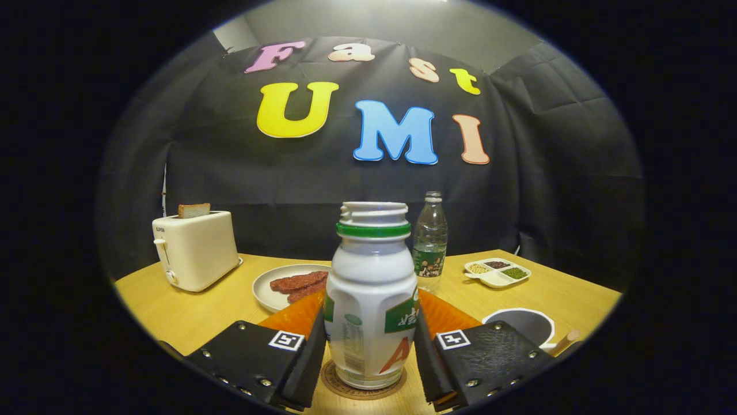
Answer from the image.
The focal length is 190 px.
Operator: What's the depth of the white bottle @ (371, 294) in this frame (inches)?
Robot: Approx. 3.4 in.
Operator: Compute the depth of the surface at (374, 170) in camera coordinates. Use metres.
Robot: Approx. 0.657 m.
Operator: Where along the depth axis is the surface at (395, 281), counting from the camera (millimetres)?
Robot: Approx. 92 mm.
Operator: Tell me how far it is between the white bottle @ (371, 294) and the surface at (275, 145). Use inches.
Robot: Approx. 26.2 in.
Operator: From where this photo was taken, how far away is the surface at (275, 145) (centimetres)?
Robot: Approx. 55.6 cm.
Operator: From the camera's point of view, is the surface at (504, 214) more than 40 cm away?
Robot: Yes.
